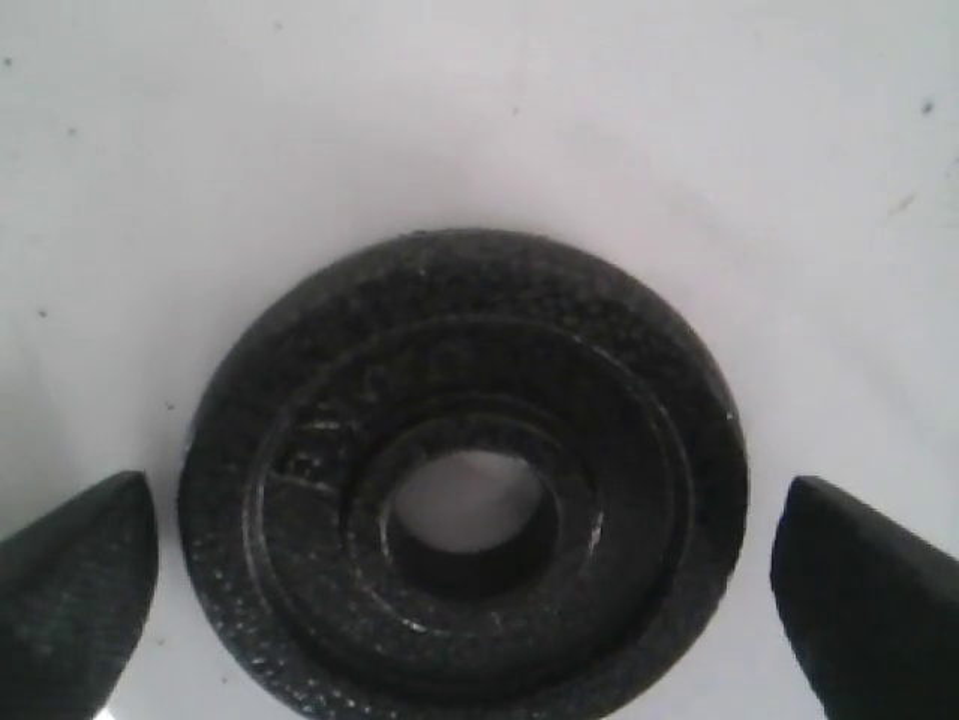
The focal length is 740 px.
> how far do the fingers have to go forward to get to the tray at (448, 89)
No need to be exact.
The remaining forward travel before the fingers are even with the tray at (448, 89) is 2 cm.
